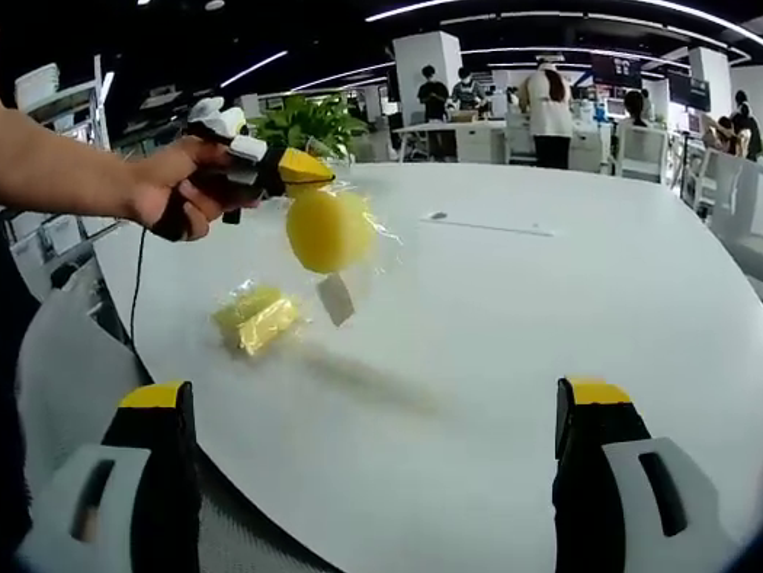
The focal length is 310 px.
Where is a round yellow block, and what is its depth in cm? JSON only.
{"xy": [330, 233], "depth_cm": 25.1}
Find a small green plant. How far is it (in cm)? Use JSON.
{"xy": [307, 124], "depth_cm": 80.5}
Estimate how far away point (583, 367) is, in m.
0.239
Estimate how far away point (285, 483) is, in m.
0.186
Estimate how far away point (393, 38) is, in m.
5.141
